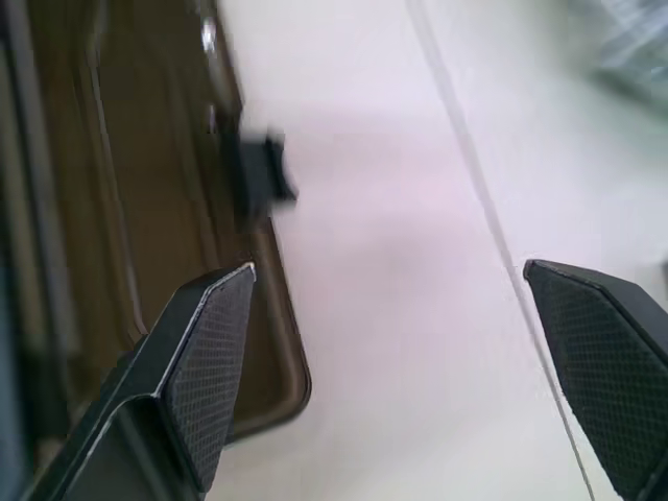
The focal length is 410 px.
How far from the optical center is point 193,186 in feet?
0.57

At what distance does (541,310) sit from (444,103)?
197 millimetres

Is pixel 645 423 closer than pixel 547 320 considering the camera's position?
Yes

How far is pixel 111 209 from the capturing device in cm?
15.7

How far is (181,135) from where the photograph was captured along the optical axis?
0.584ft

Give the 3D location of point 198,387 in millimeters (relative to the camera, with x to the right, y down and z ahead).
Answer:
(-21, 22, 66)

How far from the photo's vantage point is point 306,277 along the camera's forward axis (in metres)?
0.18

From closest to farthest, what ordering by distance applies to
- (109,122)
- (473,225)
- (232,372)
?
1. (232,372)
2. (109,122)
3. (473,225)

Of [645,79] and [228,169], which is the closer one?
[228,169]

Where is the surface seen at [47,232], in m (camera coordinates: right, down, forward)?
(-0.096, -0.006, 0.140)

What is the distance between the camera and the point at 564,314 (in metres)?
0.09

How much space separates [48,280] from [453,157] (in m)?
0.21

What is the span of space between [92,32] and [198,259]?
10.7 cm

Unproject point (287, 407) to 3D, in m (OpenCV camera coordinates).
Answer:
(-0.016, 0.062, 0.162)

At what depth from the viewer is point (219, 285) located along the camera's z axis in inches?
3.13

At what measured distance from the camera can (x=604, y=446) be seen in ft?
0.23

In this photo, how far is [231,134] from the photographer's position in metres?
0.19

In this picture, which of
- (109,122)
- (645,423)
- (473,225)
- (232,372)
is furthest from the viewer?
(473,225)

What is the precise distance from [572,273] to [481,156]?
0.641 ft

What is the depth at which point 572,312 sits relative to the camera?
0.266 feet

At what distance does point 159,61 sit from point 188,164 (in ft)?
0.16

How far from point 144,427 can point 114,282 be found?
109 mm
